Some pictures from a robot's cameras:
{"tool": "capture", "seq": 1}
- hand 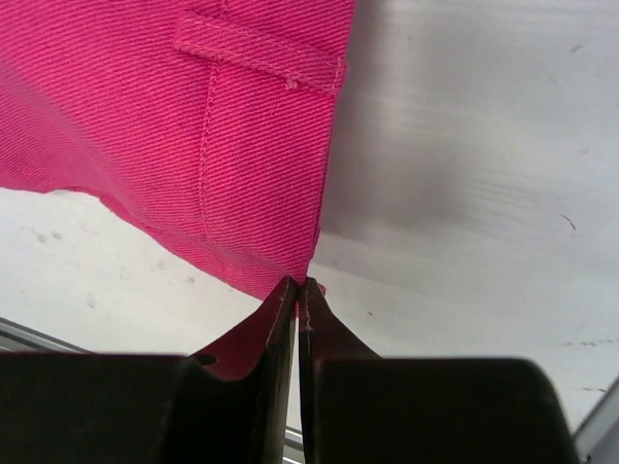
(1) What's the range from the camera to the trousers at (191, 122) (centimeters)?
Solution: About 13.3 centimeters.
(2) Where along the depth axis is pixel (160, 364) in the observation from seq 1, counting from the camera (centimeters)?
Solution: About 3.4 centimeters.
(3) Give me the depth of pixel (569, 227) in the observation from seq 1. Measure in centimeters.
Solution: About 16.3 centimeters.
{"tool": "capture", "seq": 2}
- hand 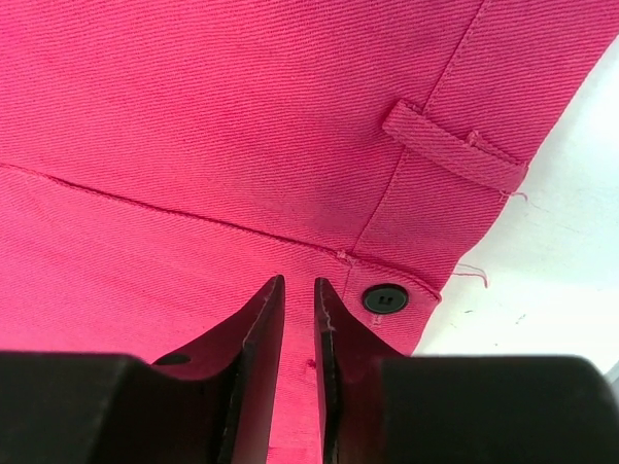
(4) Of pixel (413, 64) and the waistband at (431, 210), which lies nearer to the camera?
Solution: Pixel (413, 64).
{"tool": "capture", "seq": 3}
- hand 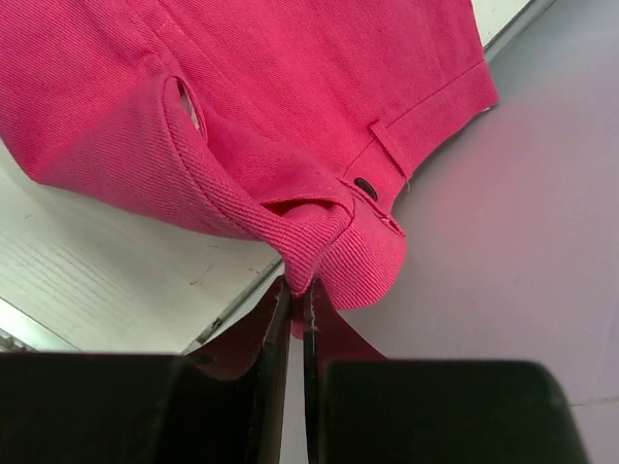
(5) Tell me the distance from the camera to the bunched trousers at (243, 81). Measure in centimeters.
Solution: About 25.9 centimeters.
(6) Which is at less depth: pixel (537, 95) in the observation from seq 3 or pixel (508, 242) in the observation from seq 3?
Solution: Pixel (508, 242) in the observation from seq 3.
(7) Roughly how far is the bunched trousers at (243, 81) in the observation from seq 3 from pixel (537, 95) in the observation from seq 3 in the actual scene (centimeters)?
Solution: About 23.5 centimeters.
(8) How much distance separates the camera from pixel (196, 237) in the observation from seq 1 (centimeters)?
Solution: About 15.6 centimeters.
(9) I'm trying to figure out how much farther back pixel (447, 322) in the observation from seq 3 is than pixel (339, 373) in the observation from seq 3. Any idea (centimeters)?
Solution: About 19.1 centimeters.
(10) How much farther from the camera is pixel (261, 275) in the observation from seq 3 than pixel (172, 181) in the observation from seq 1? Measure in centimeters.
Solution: 16.8 centimeters.
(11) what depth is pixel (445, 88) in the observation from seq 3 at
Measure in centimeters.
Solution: About 32.9 centimeters.
